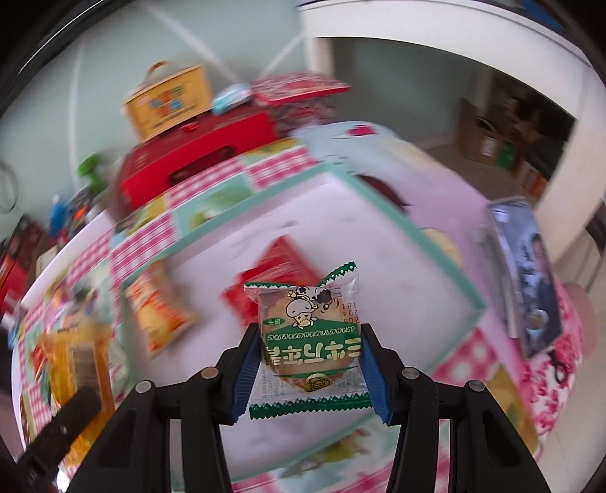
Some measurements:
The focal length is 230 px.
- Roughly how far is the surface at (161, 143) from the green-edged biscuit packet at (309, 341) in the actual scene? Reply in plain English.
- Between the surface at (161, 143) and the green-edged biscuit packet at (309, 341), the distance is 54.9 cm.
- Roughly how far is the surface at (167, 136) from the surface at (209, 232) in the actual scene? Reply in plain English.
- Between the surface at (167, 136) and the surface at (209, 232), the distance is 39.6 cm.
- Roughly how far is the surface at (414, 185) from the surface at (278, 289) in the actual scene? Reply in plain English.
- Between the surface at (414, 185) and the surface at (278, 289), the distance is 24.4 cm.
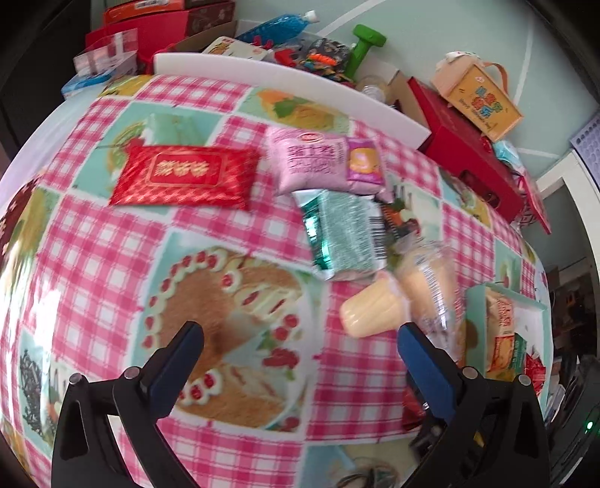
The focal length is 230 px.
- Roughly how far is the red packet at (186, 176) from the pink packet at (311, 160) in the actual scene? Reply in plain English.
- Between the red packet at (186, 176) and the pink packet at (311, 160), the distance is 9.2 cm.
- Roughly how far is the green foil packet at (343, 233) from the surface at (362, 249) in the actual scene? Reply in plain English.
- Between the green foil packet at (343, 233) and the surface at (362, 249), the distance is 1.7 cm.
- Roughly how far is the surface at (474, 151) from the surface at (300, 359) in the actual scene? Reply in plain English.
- Between the surface at (474, 151) and the surface at (300, 359), the distance is 42.1 cm.
